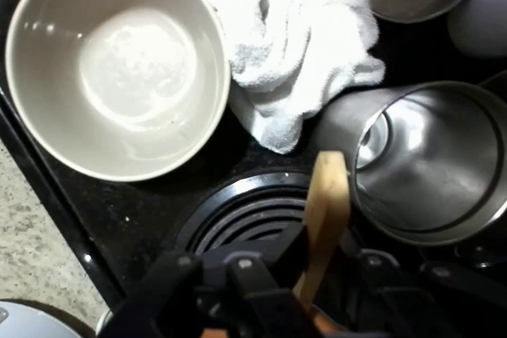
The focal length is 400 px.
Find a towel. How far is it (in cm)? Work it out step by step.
Position in the image: (299, 42)
Edge pixels: (233, 79), (367, 52)
Size in pixels = √((367 − 233)² + (79 − 52)²) = 137 px
True size ≈ 9.9 cm
Depth = focal length × true size / size in pixels = 400 × 9.9 / 137 = 28.9 cm
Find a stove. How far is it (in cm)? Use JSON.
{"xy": [228, 200], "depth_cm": 39.3}
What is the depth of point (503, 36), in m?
0.30
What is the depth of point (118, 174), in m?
0.30
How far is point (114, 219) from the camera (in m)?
0.40
